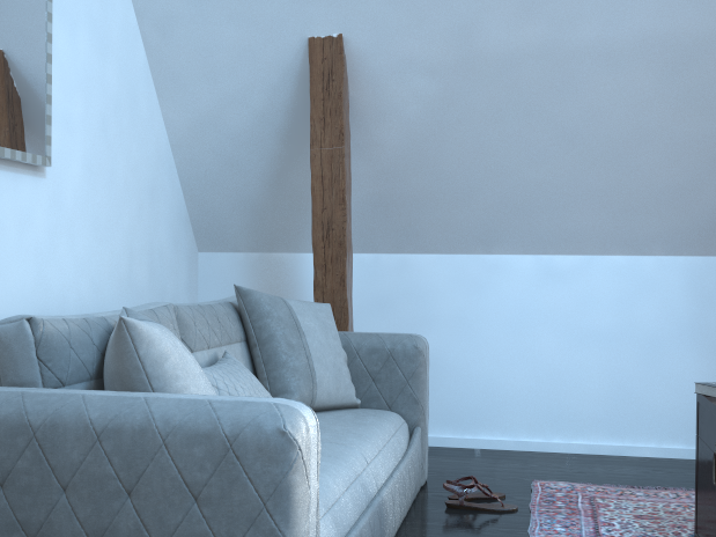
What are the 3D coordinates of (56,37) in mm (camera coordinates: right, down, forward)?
(-1103, -843, 3703)

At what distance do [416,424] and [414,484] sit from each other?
0.32m

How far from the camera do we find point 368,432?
11.4 ft

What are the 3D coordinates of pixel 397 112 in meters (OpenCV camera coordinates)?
(0.17, -0.69, 4.59)

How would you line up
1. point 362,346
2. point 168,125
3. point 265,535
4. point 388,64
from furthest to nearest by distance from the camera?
point 168,125 → point 388,64 → point 362,346 → point 265,535

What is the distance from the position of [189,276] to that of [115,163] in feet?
3.46

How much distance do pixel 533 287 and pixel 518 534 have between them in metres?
1.79

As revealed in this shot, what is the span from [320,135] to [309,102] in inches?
9.5

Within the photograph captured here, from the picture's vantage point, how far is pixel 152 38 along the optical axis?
14.8 ft

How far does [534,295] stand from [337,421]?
175 cm

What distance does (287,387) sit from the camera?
145 inches

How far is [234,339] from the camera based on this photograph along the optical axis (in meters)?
3.67

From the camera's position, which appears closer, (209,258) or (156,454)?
(156,454)

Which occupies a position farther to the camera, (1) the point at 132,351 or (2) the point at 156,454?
(1) the point at 132,351

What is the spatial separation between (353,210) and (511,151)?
0.82 meters

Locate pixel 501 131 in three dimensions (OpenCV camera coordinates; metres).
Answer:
(0.63, -0.61, 4.58)

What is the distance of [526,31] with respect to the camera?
4.26m

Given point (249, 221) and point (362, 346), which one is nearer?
point (362, 346)

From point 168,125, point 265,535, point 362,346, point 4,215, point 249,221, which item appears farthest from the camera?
point 249,221

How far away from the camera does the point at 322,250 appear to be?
14.9 feet

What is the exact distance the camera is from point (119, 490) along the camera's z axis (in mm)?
1986

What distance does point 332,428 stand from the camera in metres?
3.43

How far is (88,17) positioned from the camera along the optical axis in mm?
3974
